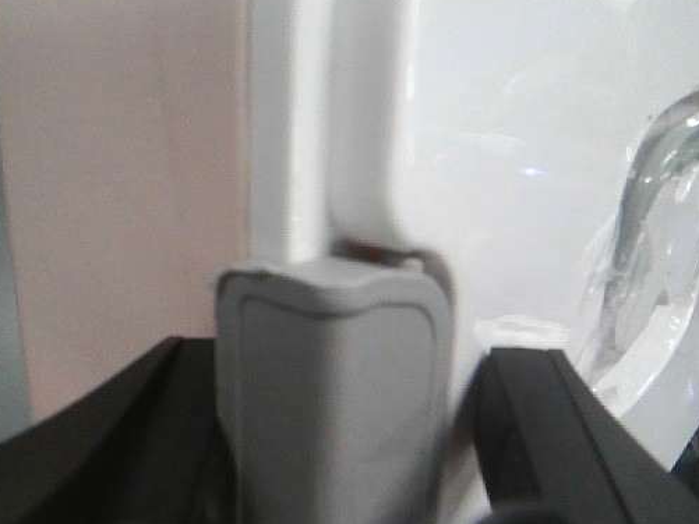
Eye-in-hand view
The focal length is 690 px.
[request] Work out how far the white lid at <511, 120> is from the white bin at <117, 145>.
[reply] I get 6.5 centimeters.
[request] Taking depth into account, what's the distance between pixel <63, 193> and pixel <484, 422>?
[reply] That's roughly 8.5 centimeters.
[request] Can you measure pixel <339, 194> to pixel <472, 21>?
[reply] That's roughly 3.1 centimeters.
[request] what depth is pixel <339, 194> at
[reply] It's about 9.3 centimeters away.
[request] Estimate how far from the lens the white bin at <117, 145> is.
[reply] Maybe 11.4 centimeters.
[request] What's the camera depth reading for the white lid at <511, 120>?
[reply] It's 11.1 centimeters away.
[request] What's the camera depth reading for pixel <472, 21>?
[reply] Looks like 9.6 centimeters.
